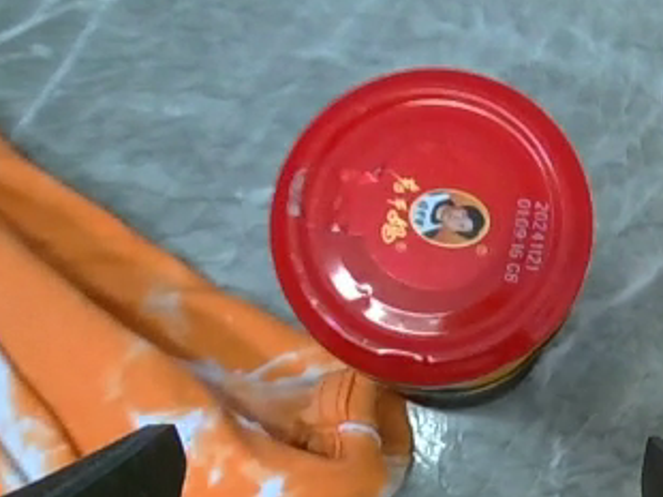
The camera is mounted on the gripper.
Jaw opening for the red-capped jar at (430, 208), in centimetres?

6.4 cm

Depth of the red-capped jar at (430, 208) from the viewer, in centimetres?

16.6 cm

